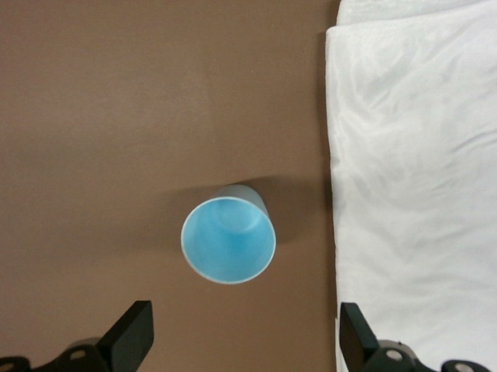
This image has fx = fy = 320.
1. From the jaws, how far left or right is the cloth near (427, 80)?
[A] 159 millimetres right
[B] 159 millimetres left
A
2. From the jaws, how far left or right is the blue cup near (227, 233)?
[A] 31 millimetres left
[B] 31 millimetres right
A
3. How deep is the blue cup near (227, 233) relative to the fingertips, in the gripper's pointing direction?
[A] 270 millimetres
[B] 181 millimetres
B
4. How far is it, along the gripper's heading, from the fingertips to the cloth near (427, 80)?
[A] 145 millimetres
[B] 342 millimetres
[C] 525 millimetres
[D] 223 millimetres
A
